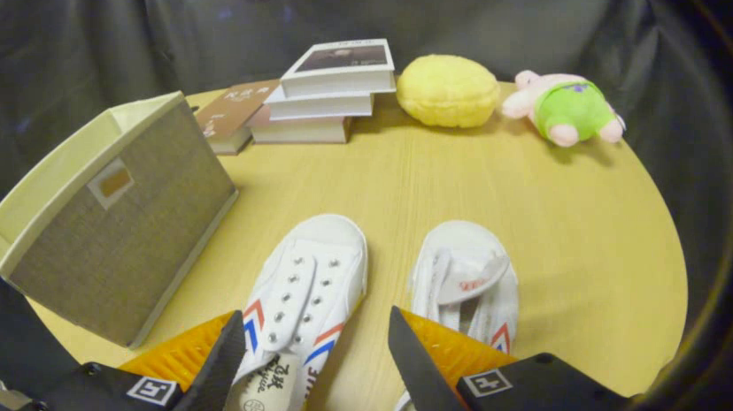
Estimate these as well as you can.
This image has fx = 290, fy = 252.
depth from camera for the point at 199,364
Answer in inches. Tell me briefly. -> The point at 199,364 is at a depth of 3.1 inches.
please estimate depth for the point at 394,97
Answer in inches. Use a full sentence. -> The picture puts the point at 394,97 at a depth of 21.1 inches.
Which is closer to where the photo was taken from, the point at 311,94 or the point at 409,372? Use a full sentence. -> Of the point at 311,94 and the point at 409,372, the camera is closer to the point at 409,372.
How do the point at 343,122 and the point at 362,252 compare, which is closer to the camera? Use a full sentence. -> Between the point at 343,122 and the point at 362,252, the one that comes first in depth is the point at 362,252.
In this photo, does the point at 225,57 lie less than 70 inches from the point the shot was taken from? Answer yes or no. -> Yes.
Please estimate how far the point at 199,364 lies from the point at 225,57. Answer in inches. Use a full sentence. -> In the real scene, the point at 199,364 and the point at 225,57 are separated by 41.6 inches, point to point.
